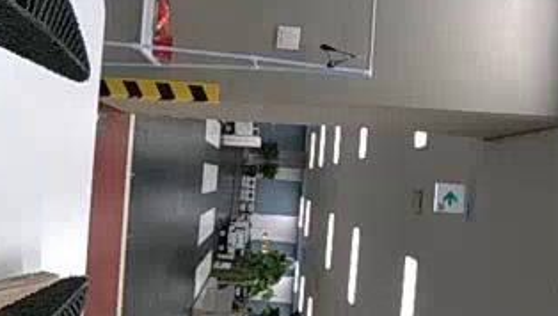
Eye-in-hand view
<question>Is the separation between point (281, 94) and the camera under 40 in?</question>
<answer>No</answer>
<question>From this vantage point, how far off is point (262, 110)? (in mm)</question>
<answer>2418 mm</answer>
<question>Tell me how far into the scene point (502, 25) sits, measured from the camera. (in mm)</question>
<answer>2202 mm</answer>
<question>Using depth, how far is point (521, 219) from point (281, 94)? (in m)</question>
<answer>1.69 m</answer>
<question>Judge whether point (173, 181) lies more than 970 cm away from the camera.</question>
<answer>No</answer>
